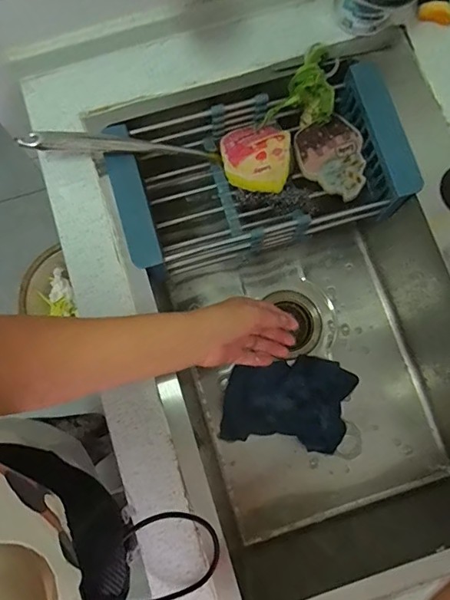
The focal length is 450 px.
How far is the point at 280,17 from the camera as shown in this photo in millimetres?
604

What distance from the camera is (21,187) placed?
1.414m

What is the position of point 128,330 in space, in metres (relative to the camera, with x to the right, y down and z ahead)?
(-0.085, 0.027, 0.391)

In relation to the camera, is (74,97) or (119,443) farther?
(74,97)

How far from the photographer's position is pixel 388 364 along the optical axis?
3.405ft

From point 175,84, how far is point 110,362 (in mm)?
397

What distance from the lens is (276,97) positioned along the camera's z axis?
0.605 meters

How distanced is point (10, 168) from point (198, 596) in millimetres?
1356

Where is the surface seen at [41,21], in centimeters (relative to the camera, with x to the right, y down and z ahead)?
(-21.7, -33.0, 52.7)

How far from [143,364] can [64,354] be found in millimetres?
70

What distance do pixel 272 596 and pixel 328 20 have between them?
72.1cm

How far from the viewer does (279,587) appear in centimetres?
51.0

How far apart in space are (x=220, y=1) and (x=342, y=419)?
0.612 meters

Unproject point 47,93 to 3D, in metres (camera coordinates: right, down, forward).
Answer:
(-0.235, -0.274, 0.592)

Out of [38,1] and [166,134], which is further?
[166,134]

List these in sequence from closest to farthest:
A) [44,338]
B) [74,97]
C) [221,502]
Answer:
1. [44,338]
2. [74,97]
3. [221,502]

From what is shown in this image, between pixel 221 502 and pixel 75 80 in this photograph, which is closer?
pixel 75 80

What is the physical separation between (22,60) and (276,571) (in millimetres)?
711

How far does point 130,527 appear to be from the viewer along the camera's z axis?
441 millimetres

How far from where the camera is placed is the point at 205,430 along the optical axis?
26.86 inches

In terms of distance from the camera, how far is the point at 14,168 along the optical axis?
4.626 feet

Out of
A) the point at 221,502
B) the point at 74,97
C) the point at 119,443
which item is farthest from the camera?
the point at 221,502

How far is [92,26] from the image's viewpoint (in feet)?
1.823
